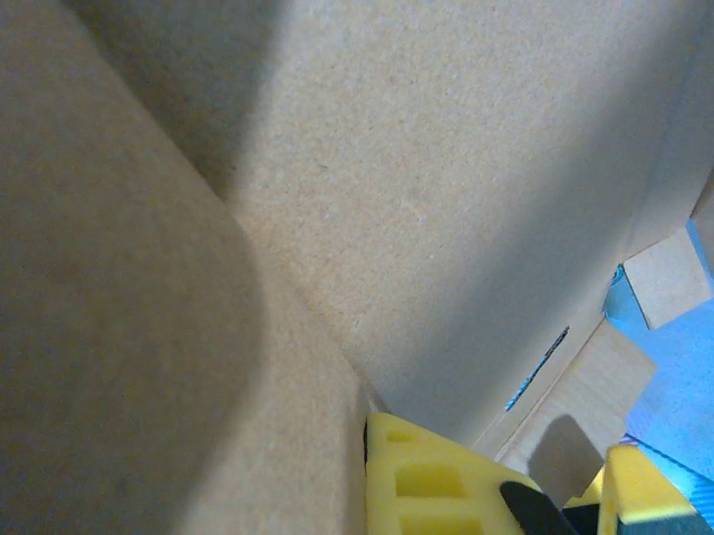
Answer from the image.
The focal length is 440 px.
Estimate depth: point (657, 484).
220 mm
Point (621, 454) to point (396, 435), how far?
220 mm
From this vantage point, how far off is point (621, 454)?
236 mm
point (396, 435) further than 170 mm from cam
no
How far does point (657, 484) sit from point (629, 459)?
16 mm
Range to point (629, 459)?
233 mm
